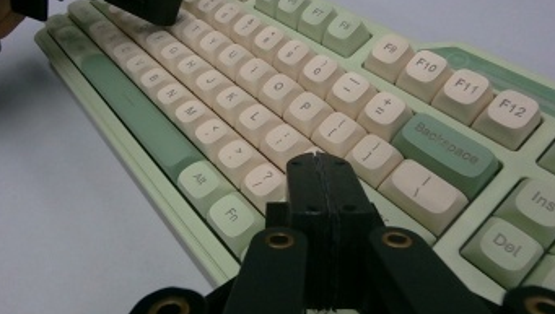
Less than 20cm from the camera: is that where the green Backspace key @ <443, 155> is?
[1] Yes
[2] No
[1] Yes

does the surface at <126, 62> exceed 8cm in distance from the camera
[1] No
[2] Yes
[2] Yes

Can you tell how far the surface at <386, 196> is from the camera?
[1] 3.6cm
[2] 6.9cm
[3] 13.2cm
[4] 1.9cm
[3] 13.2cm

